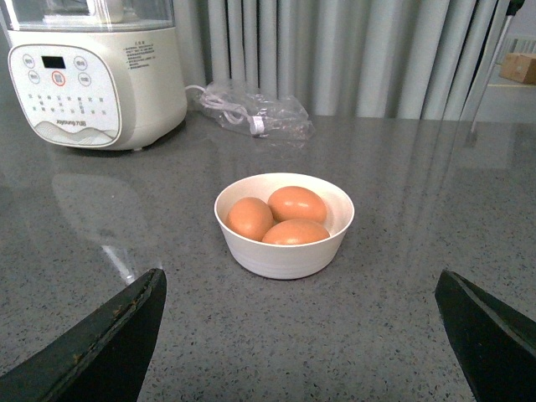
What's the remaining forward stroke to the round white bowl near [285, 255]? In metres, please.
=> 0.117
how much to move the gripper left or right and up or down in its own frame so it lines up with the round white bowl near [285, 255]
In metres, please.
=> right 0.004, then down 0.085
